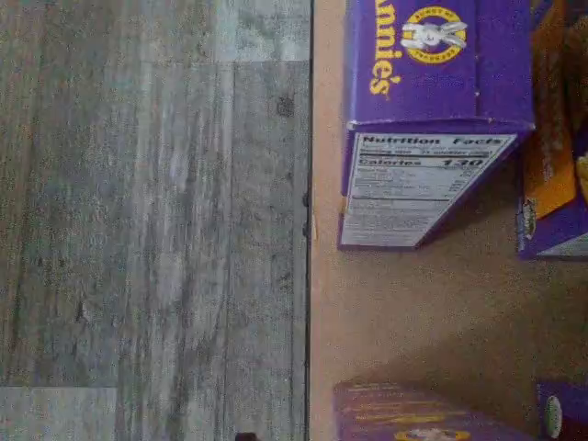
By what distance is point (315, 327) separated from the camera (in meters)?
0.330

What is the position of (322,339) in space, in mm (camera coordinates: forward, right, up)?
(328, 12, -65)

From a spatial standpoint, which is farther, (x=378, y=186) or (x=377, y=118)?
(x=378, y=186)

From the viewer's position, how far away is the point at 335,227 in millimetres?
340

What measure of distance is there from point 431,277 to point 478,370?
0.191 feet

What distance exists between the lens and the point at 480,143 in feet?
0.488

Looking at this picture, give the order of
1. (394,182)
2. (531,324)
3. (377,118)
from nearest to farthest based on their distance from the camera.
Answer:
(377,118) < (394,182) < (531,324)

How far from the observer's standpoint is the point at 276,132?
42.5 centimetres

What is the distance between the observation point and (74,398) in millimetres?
392

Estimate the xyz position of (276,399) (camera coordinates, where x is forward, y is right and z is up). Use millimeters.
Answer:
(387, -18, -117)

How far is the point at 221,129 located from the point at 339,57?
0.114 m

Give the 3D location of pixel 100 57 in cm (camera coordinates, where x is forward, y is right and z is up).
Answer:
(44.3, -16.0, 13.7)

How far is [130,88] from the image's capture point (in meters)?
0.437

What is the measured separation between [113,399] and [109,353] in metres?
0.032

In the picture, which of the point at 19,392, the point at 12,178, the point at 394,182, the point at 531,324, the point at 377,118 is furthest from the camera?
the point at 12,178

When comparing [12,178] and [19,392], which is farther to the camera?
[12,178]

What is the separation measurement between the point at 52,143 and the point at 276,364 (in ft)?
0.789

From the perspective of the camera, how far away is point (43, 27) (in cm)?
45.1

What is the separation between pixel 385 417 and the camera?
0.178 metres

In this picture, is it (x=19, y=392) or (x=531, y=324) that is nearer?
(x=531, y=324)

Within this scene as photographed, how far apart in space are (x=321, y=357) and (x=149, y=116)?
23.4cm

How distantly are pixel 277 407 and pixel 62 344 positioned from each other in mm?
160

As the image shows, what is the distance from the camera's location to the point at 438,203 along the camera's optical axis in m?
0.213
